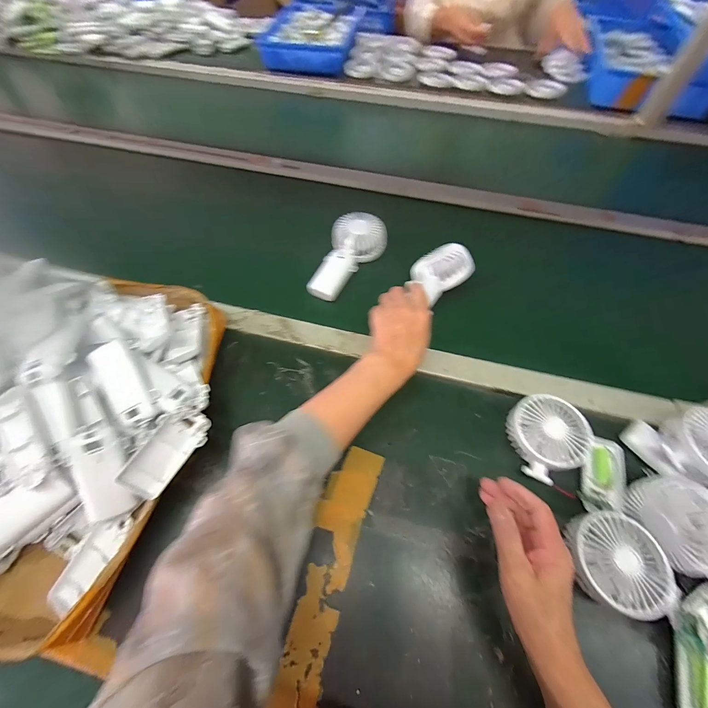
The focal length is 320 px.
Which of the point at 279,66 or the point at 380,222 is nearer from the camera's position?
the point at 380,222

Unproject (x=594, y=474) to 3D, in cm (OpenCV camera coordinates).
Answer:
(29.8, 14.9, 39.8)

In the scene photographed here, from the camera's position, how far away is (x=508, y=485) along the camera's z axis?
1.085ft

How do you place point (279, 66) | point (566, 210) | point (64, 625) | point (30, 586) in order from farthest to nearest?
point (279, 66), point (566, 210), point (30, 586), point (64, 625)

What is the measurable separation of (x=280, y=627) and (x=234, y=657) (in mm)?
59

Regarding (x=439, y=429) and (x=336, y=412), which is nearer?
(x=336, y=412)

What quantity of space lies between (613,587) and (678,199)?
1.196m

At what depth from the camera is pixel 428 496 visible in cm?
39.0

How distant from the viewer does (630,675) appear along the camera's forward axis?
318 mm

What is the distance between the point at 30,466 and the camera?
317 millimetres

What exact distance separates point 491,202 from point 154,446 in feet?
2.356

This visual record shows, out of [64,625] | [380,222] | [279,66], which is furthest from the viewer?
[279,66]

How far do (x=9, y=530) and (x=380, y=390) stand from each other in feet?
1.256

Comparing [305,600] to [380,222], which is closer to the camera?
[305,600]

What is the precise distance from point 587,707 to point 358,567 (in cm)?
20.5

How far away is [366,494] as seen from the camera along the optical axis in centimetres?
39.0

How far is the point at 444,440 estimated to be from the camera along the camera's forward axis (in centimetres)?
42.2

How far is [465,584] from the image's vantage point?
348mm

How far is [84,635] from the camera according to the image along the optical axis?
12.56 inches

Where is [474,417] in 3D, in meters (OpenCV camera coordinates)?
(0.163, 0.086, 0.435)

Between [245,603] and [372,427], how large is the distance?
25.7 cm

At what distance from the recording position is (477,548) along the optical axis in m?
0.363

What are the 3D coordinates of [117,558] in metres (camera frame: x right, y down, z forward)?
(-0.233, 0.201, 0.315)
